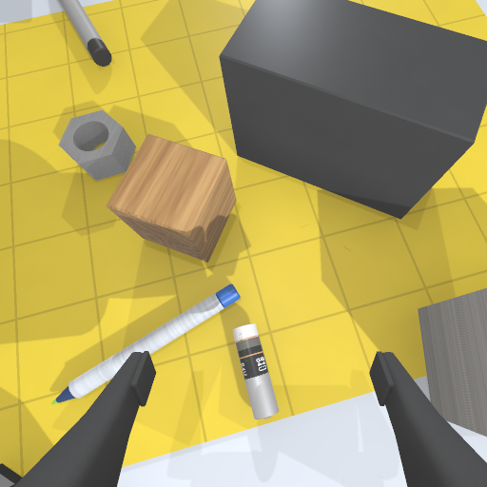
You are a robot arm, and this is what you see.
If I wanted my jaws lined up with the marker seen at (87, 32), how far would I slide sideways? My estimate is 14.0cm left.
Looking at the image, does the point at (139, 173) sit to the right of the end effector? Write 1 for yes and 0 for no. 0
how far left-right is the battery seen at (255, 372) relative to the hand Probably 0.5cm left.
Is the nut seen at (94, 135) at a distance of less than 50cm from the tips of the gripper fingers? Write 1 for yes and 0 for no. 1
Could you estimate how far the marker seen at (149, 342) is from the camera? Its depth is about 17.3cm.
Is the cube seen at (176, 197) or the box seen at (355, 97) nearer my end effector? Should be the cube.
Quick one: lateral offset from the jaws to the marker seen at (149, 342)? 6.6cm left, more or less.
How far the fingers are from the point at (69, 335)? The gap is 14.0cm.
